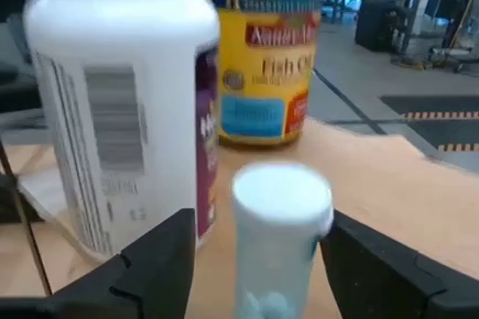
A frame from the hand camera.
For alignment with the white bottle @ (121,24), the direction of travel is left.
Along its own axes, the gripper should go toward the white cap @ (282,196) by 0.004 m to the right and 0.013 m up.
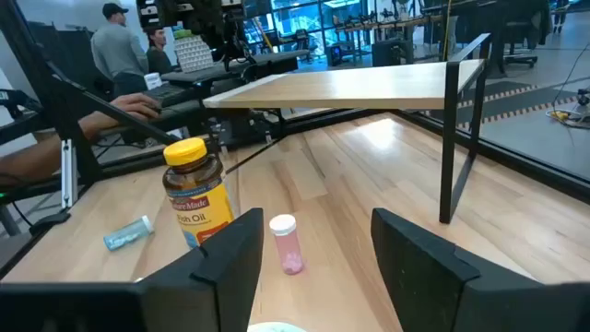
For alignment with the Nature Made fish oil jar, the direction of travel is left.
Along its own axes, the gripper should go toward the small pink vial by 0.022 m to the left and 0.101 m down.
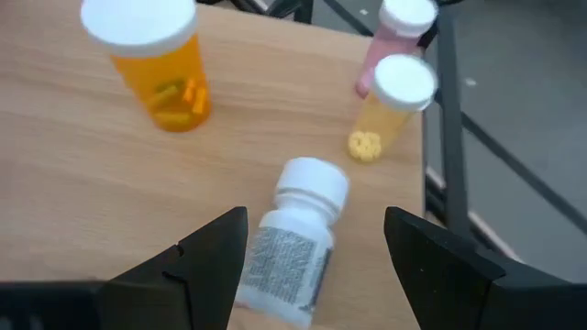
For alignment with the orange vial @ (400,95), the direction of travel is right.
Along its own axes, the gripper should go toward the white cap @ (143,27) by 0.070 m to the left and 0.066 m up.
